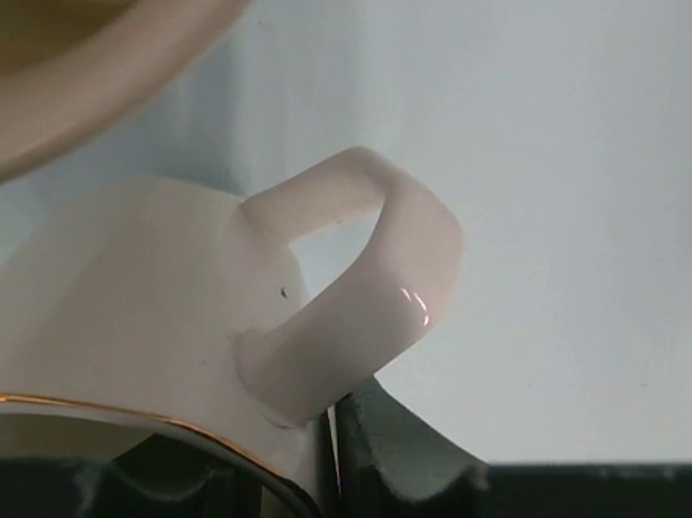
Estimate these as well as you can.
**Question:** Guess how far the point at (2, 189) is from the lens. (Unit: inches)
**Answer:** 6.9 inches

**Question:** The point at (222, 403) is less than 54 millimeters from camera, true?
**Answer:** No

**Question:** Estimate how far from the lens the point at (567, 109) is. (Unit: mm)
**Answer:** 193 millimeters

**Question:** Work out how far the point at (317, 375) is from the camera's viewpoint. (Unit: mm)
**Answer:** 91 millimeters

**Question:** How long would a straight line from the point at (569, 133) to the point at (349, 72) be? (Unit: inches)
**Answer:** 2.9 inches

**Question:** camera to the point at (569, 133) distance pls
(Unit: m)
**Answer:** 0.196 meters

